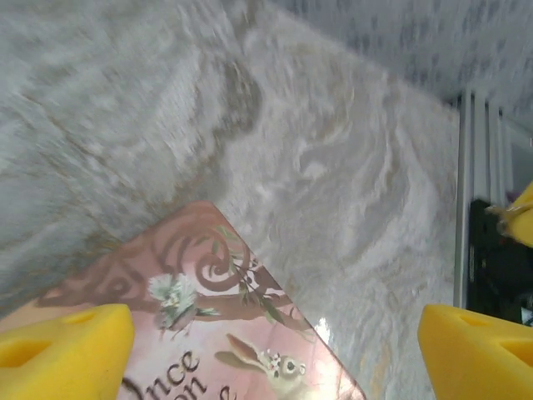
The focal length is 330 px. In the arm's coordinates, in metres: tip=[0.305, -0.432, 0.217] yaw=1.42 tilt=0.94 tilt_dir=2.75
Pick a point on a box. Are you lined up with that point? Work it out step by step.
Box: pixel (191, 333)
Spot straight below the gripper: (214, 341)
Error right in the image ≈ -0.013 m
Error up in the image ≈ 0.004 m
Image right, in the arm's axes = (cos(yaw), sin(yaw)) = (cos(1.42), sin(1.42)) = (0.150, 0.989)
Image up, in the arm's axes = (-sin(yaw), cos(yaw)) = (-0.989, 0.150)
Move = error right × image right + error up × image up = -0.013 × (0.150, 0.989) + 0.004 × (-0.989, 0.150) = (-0.006, -0.012) m
New position = tip + move = (0.305, -0.432) + (-0.006, -0.012) = (0.299, -0.444) m
Length of the move = √((-0.006)² + (-0.012)²) = 0.013 m
Lined up (within 0.02 m)? 0.013 < 0.02, so yes
